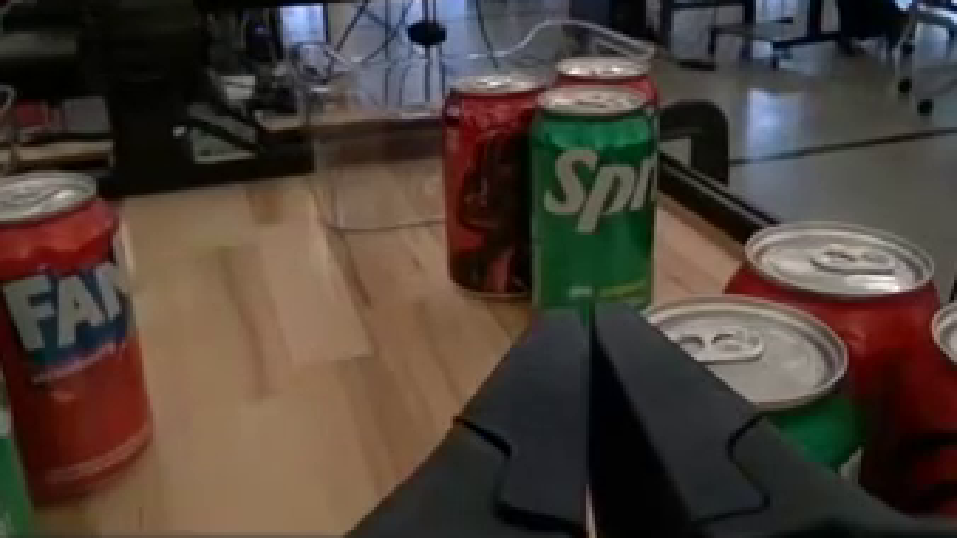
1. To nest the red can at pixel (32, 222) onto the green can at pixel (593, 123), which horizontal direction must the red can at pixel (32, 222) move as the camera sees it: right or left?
right
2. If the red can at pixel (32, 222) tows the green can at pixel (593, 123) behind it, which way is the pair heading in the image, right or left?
left
